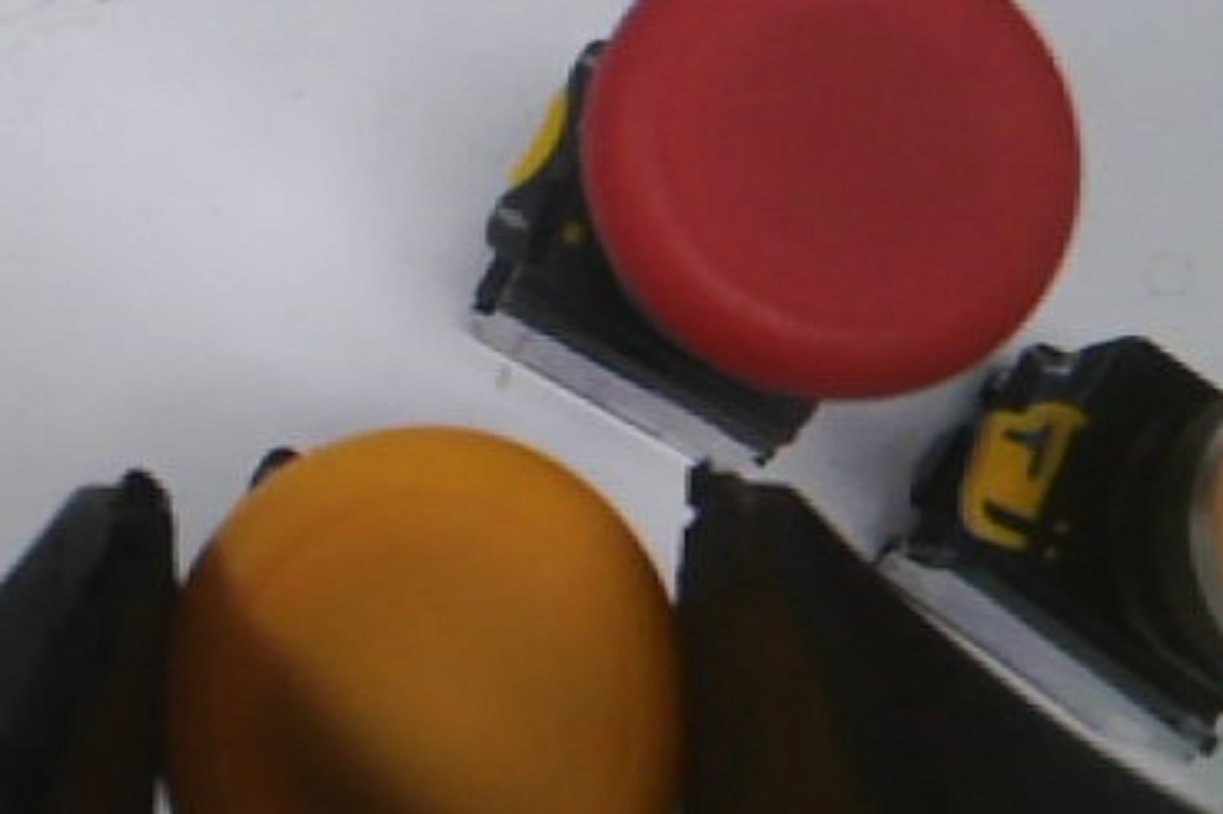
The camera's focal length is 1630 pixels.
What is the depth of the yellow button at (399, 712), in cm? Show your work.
Physical size ≈ 3.6 cm
Opposite edges: (171, 712), (676, 712)
Size in the image = 676 − 171 = 505 px
Depth = focal length × physical size ÷ size in the image = 1630 × 3.6 ÷ 505 = 11.6 cm
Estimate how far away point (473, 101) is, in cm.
20.2
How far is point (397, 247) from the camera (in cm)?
19.7
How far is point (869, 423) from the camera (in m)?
0.197
